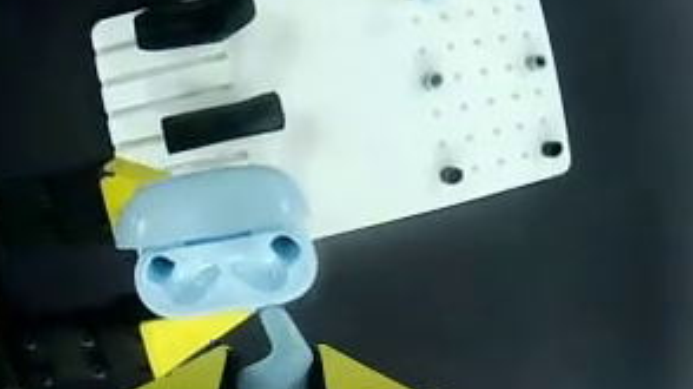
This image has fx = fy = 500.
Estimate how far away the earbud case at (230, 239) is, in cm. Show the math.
Actual span ~ 4.4 cm
Opposite edges: (135, 255), (310, 227)
Apparent span = sqrt((310 - 135)**2 + (255 - 227)**2) = 177 px
Distance = focal length * actual span / apparent span = 500 * 4.4 / 177 = 12.4 cm
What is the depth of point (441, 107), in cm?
30.2
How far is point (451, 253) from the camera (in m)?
0.317
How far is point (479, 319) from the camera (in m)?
0.324
